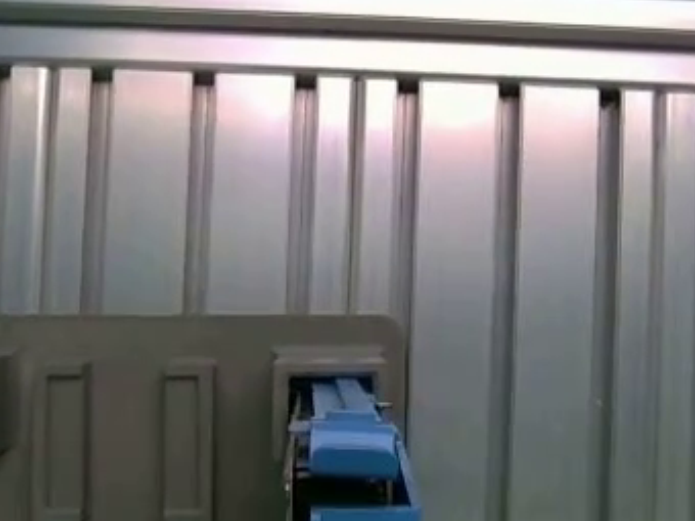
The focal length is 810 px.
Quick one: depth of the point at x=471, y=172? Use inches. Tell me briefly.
12.4 in.
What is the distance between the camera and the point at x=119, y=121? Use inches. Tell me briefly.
Approximately 12.2 in.
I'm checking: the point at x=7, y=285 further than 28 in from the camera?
No
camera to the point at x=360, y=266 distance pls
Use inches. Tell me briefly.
Around 12.3 in.
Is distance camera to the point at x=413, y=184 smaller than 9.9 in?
No
